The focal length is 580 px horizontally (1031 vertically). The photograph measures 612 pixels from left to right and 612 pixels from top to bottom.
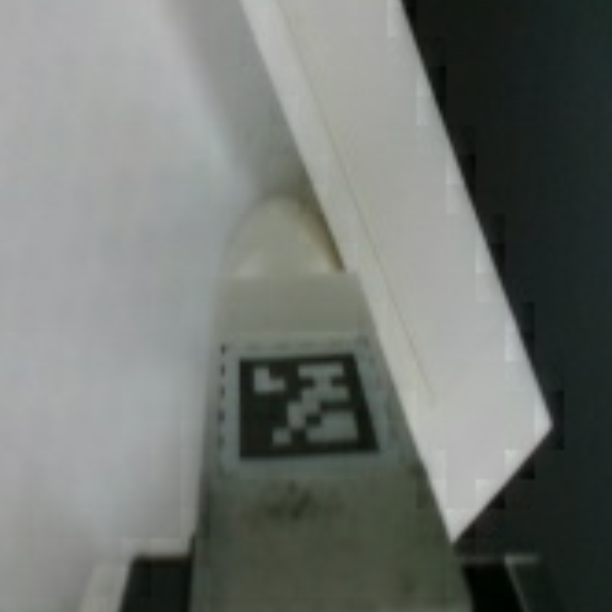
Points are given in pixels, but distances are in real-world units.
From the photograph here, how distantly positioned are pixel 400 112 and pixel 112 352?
0.086 m

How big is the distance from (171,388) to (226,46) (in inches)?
2.17

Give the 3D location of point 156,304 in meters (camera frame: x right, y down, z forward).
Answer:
(-0.041, 0.000, 0.157)

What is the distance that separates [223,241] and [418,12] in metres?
0.061

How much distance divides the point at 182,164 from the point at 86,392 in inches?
1.80

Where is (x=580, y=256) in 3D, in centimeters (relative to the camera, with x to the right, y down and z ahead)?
(7.5, -0.8, 16.5)

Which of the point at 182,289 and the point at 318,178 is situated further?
the point at 182,289

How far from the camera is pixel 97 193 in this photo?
0.151 meters

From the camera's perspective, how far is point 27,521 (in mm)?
165

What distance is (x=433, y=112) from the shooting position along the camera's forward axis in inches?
5.03

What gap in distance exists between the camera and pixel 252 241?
0.143 metres

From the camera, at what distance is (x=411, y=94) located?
0.416 ft

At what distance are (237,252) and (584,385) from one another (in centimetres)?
10.2

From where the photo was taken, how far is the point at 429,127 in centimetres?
12.8

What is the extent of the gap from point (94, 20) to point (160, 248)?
3.6 centimetres

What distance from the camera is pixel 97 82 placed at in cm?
14.6

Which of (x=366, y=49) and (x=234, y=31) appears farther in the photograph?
(x=234, y=31)

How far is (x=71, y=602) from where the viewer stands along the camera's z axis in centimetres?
17.0

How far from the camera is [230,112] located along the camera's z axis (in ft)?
0.491

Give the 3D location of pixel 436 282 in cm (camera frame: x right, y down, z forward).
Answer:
(3.0, -0.3, 13.4)

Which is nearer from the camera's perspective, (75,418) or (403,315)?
(403,315)
